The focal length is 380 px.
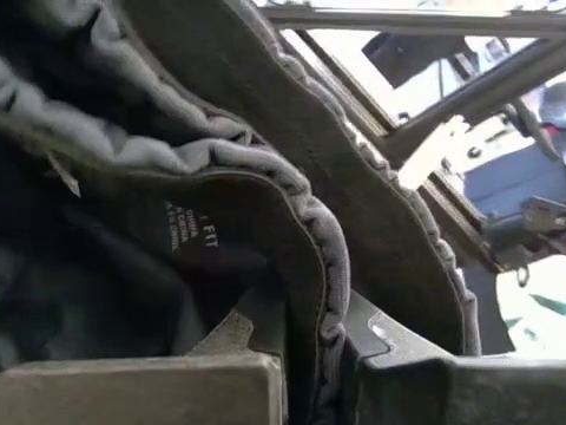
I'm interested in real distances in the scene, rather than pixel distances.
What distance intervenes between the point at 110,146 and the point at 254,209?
0.039 metres

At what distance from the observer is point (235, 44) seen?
10.5 centimetres

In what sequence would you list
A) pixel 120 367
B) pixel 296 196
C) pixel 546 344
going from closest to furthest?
pixel 120 367 → pixel 296 196 → pixel 546 344

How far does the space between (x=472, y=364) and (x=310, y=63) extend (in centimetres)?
47.6

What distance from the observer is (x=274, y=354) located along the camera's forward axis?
0.193 feet

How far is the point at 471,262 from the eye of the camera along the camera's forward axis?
60.2 centimetres

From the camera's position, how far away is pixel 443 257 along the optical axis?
11.5 centimetres

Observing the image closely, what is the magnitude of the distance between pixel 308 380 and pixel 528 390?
0.048 metres

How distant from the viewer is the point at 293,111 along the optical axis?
4.35 inches

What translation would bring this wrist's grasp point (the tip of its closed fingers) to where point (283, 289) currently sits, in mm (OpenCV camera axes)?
(-3, -3, -23)

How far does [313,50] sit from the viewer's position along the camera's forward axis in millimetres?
482

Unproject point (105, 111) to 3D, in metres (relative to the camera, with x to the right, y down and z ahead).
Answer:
(-0.050, -0.028, 0.104)

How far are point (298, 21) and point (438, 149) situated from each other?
0.232 m

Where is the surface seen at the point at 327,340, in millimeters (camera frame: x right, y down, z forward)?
(8, 25, 74)

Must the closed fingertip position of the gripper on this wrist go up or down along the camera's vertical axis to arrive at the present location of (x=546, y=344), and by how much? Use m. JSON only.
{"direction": "down", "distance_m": 0.631}

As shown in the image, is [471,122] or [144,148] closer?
[144,148]

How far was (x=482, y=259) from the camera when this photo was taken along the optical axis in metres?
0.592

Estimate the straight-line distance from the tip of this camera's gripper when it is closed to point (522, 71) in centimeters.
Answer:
42.0

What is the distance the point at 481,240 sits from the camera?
594 mm

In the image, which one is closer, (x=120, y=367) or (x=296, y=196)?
(x=120, y=367)

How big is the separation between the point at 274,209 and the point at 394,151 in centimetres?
48.0

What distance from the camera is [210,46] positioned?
0.350ft

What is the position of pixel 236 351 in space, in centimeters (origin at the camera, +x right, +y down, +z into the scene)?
(-0.7, 2.2, 6.0)

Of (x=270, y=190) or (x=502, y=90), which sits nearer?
(x=270, y=190)

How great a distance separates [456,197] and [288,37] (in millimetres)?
343

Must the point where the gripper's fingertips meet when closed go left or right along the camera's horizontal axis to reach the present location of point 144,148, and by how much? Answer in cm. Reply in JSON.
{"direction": "left", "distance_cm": 3.7}

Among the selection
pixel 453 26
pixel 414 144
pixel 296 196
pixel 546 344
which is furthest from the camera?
pixel 546 344
